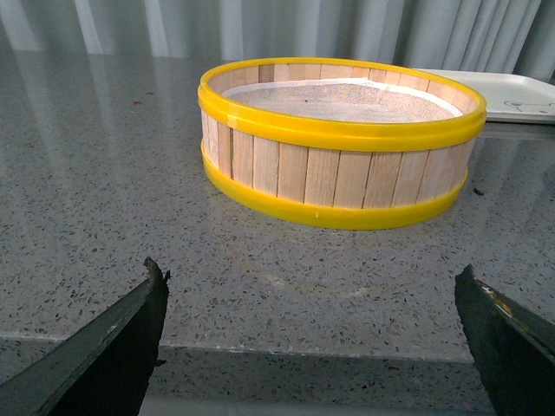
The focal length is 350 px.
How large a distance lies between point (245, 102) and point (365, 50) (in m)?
0.490

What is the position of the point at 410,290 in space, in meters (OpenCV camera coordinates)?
(0.068, 0.040, 0.175)

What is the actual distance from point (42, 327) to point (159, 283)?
0.094 metres

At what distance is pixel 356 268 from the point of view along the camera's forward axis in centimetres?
18.8

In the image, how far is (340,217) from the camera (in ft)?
0.696

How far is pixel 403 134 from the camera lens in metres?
0.188

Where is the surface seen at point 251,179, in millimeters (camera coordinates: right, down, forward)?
(-16, -21, 222)

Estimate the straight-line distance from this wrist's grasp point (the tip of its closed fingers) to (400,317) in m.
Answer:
0.081

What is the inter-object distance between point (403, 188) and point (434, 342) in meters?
0.092

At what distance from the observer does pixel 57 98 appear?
444mm

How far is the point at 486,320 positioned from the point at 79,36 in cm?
89.2

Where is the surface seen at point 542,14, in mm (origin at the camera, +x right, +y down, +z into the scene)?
(518, -388, 672)

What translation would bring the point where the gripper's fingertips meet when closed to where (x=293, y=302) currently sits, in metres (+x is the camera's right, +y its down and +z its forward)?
(-0.001, 0.021, 0.064)

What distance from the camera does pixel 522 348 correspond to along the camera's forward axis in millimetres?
76

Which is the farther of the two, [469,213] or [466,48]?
[466,48]

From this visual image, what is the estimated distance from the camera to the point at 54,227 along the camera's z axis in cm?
20.8

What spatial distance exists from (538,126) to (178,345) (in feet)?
1.611

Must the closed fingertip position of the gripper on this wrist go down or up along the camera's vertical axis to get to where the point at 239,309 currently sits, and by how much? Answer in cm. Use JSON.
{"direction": "down", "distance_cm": 2.4}

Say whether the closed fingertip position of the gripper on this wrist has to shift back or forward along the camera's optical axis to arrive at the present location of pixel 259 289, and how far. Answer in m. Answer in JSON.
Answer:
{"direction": "forward", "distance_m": 0.070}

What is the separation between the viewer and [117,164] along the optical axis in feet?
0.931

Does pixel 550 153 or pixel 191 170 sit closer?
pixel 191 170

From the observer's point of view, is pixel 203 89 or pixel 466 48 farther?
pixel 466 48

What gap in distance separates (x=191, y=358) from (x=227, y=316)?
2.3cm

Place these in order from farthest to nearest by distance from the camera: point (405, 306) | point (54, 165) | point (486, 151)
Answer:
point (486, 151) > point (54, 165) > point (405, 306)

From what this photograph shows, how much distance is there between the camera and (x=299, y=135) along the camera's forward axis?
7.47 inches

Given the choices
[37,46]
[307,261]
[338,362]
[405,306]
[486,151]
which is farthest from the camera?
[37,46]

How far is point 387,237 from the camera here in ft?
0.700
